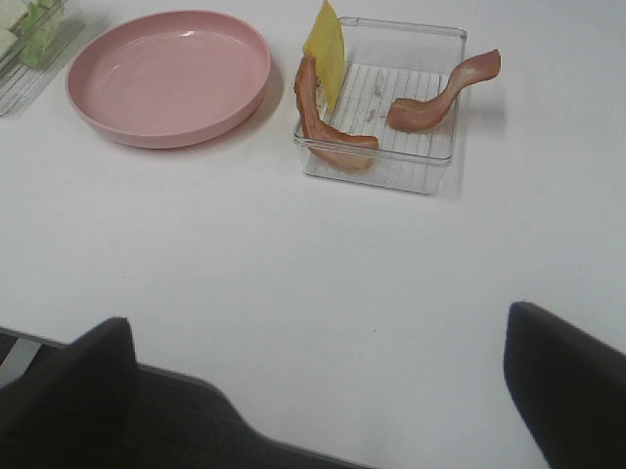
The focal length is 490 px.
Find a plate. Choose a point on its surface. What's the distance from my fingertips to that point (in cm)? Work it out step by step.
Where the fingertips would meet: pixel (313, 343), depth ≈ 12.0 cm
Plate: pixel (168, 80), depth ≈ 51.5 cm
Forward = object depth − fingertip depth = 51.5 − 12.0 = 39.5 cm
Right of the fingertips ≈ -15.1 cm
Down from the fingertips ≈ -17.4 cm
Total distance = √(forward² + right² + down²) = √(39.5² + (-15.1)² + (-17.4)²) = 45.7 cm
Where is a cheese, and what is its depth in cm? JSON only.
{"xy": [325, 43], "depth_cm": 45.2}
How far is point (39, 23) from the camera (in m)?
0.571
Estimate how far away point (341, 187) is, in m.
0.429
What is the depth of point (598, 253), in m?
0.380
